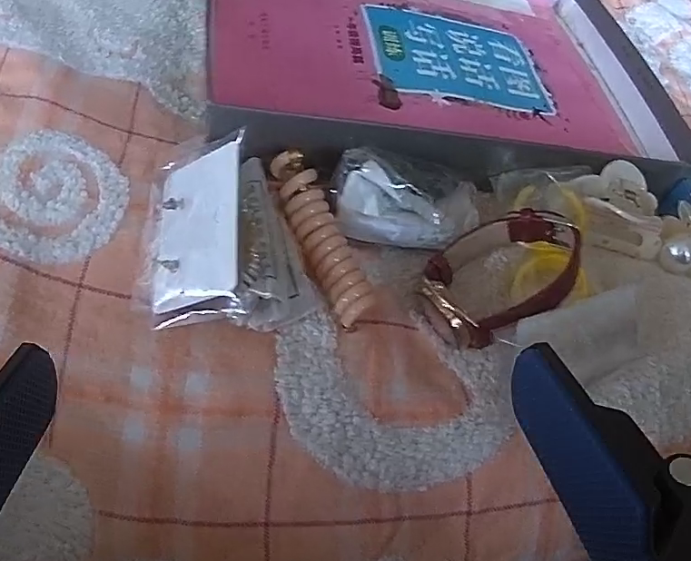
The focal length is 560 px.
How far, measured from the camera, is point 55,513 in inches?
6.21

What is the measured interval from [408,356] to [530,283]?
0.069 meters

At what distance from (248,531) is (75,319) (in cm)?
9.8

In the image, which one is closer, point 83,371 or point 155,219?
point 83,371

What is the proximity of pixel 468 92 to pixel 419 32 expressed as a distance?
0.056m

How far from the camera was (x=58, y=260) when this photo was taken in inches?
7.67

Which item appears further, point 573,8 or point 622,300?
point 573,8

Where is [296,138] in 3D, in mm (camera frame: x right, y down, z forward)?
(-20, -59, 226)

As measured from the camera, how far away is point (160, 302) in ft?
0.650

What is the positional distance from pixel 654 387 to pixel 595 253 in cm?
7.8

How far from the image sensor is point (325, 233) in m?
0.221

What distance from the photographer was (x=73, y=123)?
225 millimetres

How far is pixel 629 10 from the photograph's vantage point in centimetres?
46.8

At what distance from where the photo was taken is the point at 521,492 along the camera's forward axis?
207 mm

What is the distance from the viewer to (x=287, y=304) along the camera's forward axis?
0.680 feet

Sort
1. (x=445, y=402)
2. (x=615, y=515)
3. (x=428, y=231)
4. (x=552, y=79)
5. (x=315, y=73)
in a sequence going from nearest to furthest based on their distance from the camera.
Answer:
1. (x=615, y=515)
2. (x=445, y=402)
3. (x=428, y=231)
4. (x=315, y=73)
5. (x=552, y=79)

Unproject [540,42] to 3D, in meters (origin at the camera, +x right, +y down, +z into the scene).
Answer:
(0.154, -0.176, 0.383)

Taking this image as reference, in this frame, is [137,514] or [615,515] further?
[137,514]

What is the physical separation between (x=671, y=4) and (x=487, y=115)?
421mm

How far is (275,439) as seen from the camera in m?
0.191

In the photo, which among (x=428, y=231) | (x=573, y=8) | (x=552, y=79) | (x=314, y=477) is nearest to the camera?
(x=314, y=477)

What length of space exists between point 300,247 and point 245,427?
7.3 centimetres

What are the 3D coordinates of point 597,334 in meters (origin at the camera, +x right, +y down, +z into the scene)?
(0.103, 0.024, 0.212)
